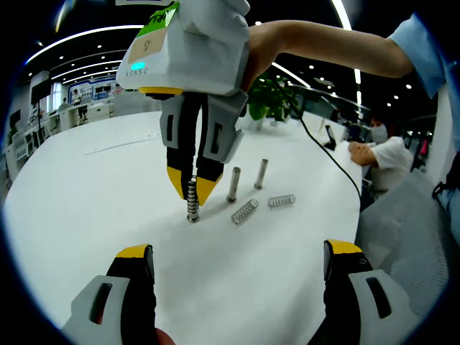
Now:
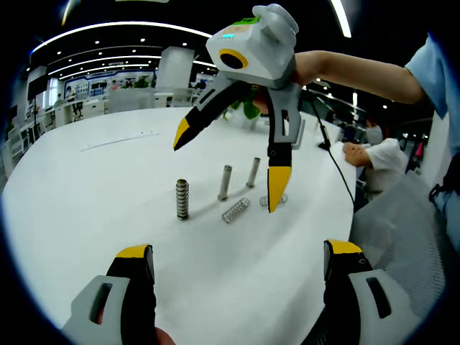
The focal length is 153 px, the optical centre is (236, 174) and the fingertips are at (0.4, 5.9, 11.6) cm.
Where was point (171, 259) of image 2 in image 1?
[178, 260]
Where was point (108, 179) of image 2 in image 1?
[116, 182]
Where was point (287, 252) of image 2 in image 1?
[294, 252]
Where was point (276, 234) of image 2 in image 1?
[284, 235]
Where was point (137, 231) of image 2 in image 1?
[145, 233]
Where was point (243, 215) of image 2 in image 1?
[252, 216]
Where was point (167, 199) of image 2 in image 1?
[176, 201]
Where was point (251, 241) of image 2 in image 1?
[260, 241]
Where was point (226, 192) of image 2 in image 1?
[235, 194]
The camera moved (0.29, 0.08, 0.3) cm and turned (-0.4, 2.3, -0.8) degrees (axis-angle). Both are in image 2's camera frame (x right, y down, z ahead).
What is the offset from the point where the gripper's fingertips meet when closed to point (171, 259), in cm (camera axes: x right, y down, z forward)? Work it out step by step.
Match in image 1: (178, 260)
Lens distortion: too large to triangulate
Estimated depth ≈ 13.7 cm
Right of the camera ≈ -7.1 cm
Down from the camera ≈ 9.3 cm
Offset = (right, down, depth) - fingertips = (-7.1, 9.3, 13.7) - (0.4, 5.9, 11.6) = (-7.5, 3.4, 2.1) cm
Between the fingers? no
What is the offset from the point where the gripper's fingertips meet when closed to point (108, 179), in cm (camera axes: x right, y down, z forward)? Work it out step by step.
Match in image 1: (116, 182)
Lens distortion: too large to triangulate
Estimated depth ≈ 21.4 cm
Right of the camera ≈ -24.1 cm
Down from the camera ≈ 0.9 cm
Offset = (right, down, depth) - fingertips = (-24.1, 0.9, 21.4) - (0.4, 5.9, 11.6) = (-24.5, -5.0, 9.8) cm
Between the fingers? no
